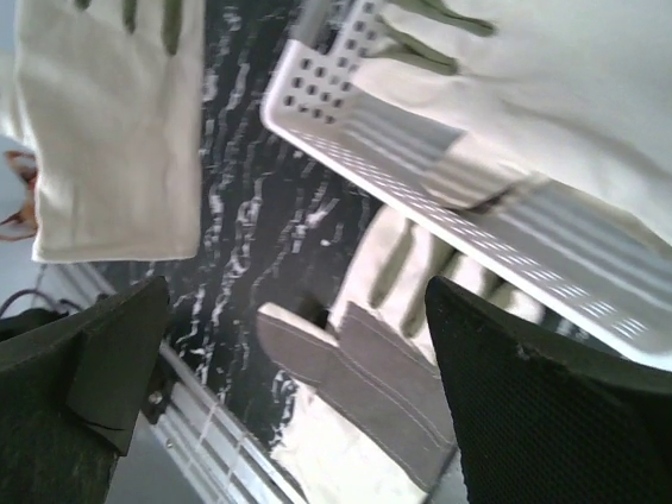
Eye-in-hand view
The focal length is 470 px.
Operator: If every pixel's y were replaced by height minus y, which side would the glove at (512, 57) land on, right or left?
Robot: Right.
Operator: Would packing the glove at (512, 57) away shrink the tally of items left of the gripper in the camera's view?
Robot: No.
